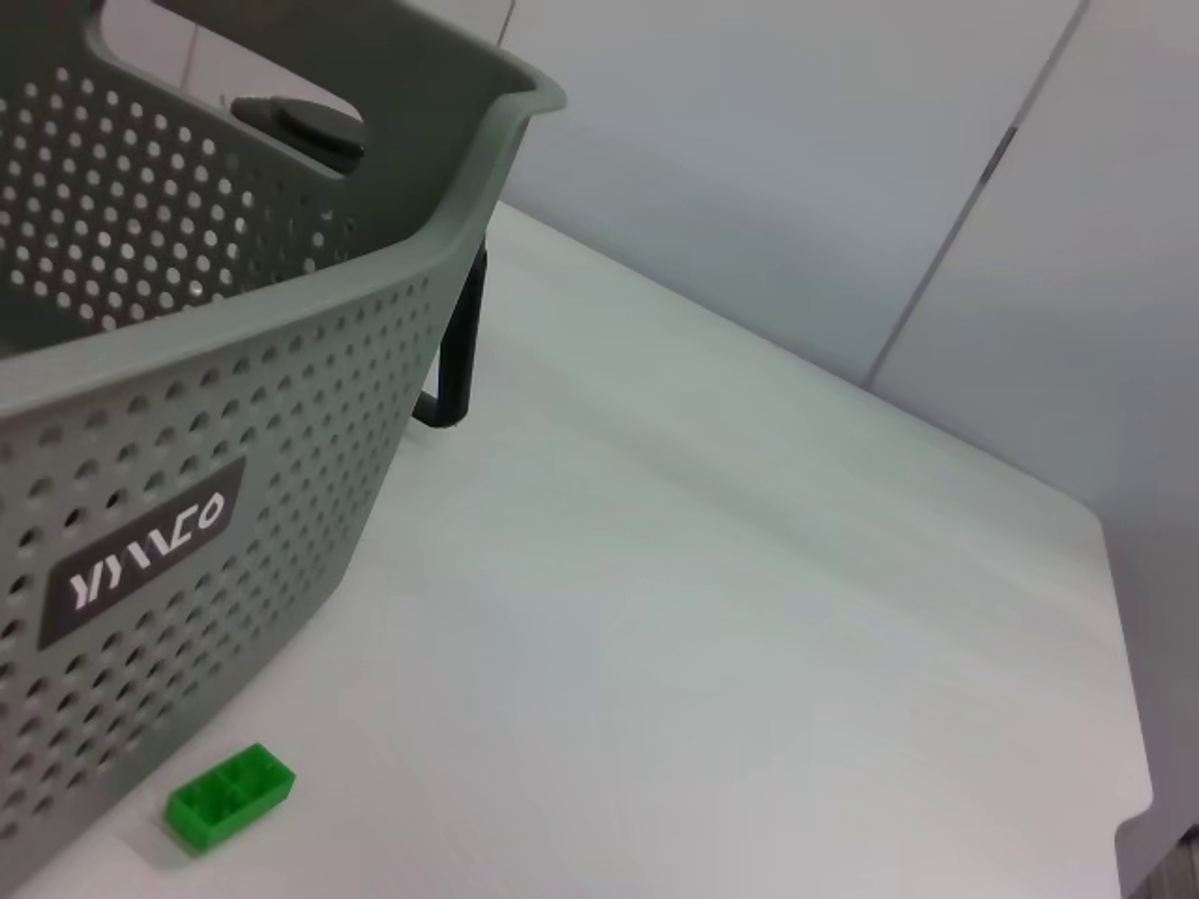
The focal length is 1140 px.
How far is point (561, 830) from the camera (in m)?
0.36
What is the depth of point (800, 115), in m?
0.86
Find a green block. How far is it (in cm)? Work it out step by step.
Position in the image: (231, 793)
Edge pixels: (210, 769), (246, 826)
Span in the image = √((246 - 210)² + (826 - 769)²) = 67 px
True span ≈ 1.8 cm
Distance = focal length · true span / span in the image = 1140 · 1.8 / 67 = 30.6 cm
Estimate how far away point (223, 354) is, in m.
0.22
